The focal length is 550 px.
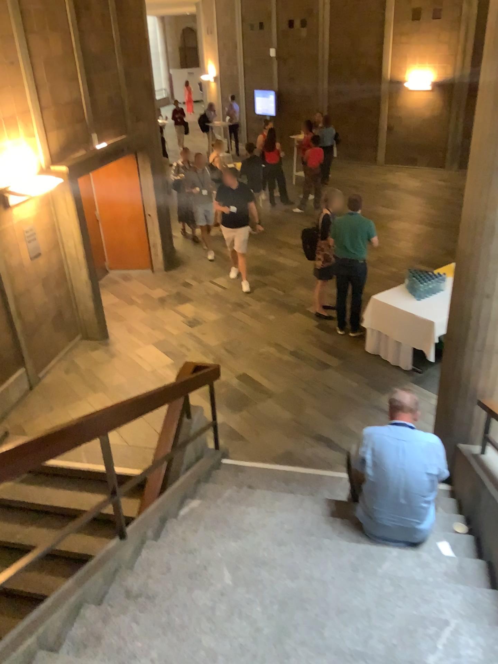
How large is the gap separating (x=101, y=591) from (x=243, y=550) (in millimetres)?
908

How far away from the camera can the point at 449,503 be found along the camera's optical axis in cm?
373

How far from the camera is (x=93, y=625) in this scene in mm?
2385

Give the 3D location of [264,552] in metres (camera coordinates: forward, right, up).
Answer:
(3.17, 0.10, -1.31)

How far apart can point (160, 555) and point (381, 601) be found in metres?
1.21

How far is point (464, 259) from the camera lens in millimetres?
3854

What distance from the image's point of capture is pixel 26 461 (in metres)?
2.13

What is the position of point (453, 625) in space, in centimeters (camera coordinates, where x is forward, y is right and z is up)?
(244, 92, -133)

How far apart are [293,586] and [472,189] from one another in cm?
274

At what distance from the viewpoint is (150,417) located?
3115 mm

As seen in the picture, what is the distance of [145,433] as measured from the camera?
10.1 feet

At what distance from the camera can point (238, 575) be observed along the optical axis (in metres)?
2.89

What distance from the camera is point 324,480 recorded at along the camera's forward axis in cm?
437

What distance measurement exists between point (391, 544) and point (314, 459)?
1518 mm

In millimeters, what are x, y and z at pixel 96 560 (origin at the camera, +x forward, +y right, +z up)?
(2744, -758, -1175)

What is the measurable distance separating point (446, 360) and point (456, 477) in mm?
886

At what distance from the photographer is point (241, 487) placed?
13.7 feet
